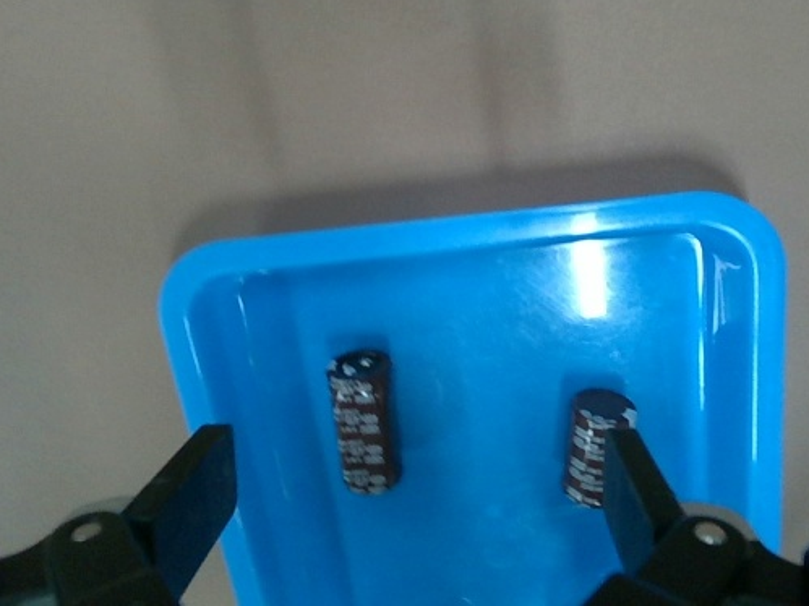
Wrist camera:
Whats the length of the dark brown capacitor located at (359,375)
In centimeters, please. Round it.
Roughly 7cm at its longest.
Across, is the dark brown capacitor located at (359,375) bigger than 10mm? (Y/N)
Y
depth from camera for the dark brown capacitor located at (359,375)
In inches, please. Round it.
Approximately 11in.
